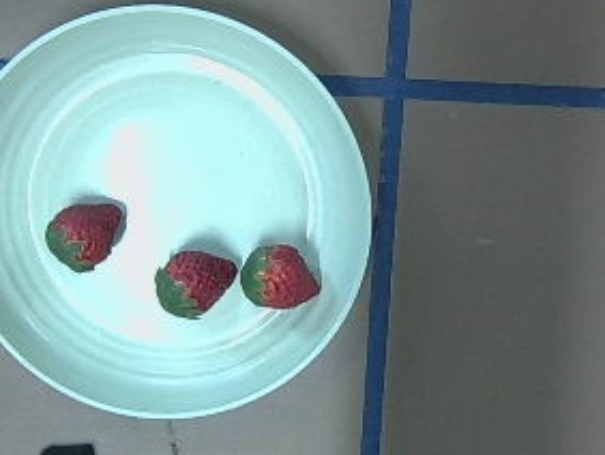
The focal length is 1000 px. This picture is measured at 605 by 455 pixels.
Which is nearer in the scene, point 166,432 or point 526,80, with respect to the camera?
point 526,80

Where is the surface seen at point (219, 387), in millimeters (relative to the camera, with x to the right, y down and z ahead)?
(-40, 79, 495)

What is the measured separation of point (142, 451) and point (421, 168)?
20.6 centimetres

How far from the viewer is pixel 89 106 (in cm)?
47.8

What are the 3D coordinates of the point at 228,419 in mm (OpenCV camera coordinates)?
(-38, 99, 520)

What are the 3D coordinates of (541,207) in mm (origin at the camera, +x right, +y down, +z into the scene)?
(117, -10, 490)

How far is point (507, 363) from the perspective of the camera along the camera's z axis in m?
0.509

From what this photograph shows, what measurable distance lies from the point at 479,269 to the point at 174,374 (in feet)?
0.525

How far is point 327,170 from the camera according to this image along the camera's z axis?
47.6 centimetres

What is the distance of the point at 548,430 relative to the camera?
516mm

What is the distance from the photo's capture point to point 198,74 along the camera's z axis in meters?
0.473

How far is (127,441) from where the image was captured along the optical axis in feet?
1.719

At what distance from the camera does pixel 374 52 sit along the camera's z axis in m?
0.476

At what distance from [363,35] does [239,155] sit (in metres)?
0.082

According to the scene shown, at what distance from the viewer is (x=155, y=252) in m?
0.495

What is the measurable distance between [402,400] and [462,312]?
2.19 inches

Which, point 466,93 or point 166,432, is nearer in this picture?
point 466,93

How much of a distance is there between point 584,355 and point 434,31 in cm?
18.0

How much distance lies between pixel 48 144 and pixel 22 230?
44 mm

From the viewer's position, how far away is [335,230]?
48.1 cm
